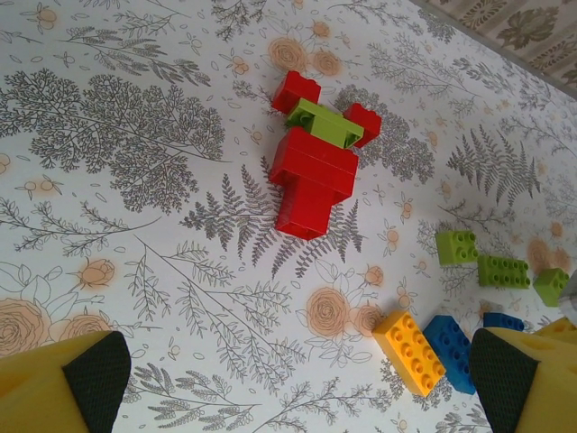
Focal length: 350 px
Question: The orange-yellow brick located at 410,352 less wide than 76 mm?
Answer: yes

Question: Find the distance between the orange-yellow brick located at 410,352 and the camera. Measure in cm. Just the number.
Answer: 29.0

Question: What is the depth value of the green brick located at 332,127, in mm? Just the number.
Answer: 295

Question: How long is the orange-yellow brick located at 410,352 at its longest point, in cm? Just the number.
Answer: 6.8

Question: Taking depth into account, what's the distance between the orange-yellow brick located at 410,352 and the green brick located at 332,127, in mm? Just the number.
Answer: 198

